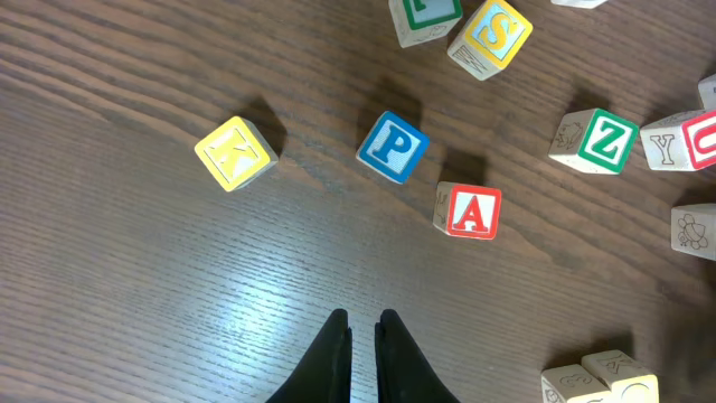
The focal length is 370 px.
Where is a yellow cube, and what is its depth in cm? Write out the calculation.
Position in the image: (237, 156)
Edge pixels: (217, 129), (254, 179)
Apparent size = √((254 - 217)² + (179 - 129)²) = 62 px
Real size ≈ 3.2 cm
Distance from the camera = focal length · real size / apparent size = 370 · 3.2 / 62 = 19.1 cm
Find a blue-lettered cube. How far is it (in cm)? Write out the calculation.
Position in the image: (394, 147)
Edge pixels: (369, 132), (417, 163)
Apparent size = √((417 - 369)² + (163 - 132)²) = 57 px
Real size ≈ 3.1 cm
Distance from the camera = focal length · real size / apparent size = 370 · 3.1 / 57 = 20.1 cm
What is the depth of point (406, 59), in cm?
22.3
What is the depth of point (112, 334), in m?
0.229
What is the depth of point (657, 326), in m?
0.255
